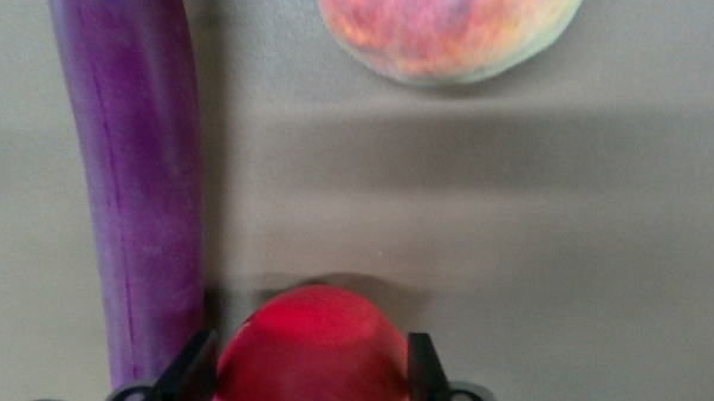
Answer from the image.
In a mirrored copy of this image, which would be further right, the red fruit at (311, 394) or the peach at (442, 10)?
the red fruit
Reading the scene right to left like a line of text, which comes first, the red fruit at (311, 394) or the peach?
the peach
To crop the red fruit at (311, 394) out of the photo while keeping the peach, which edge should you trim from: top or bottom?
bottom
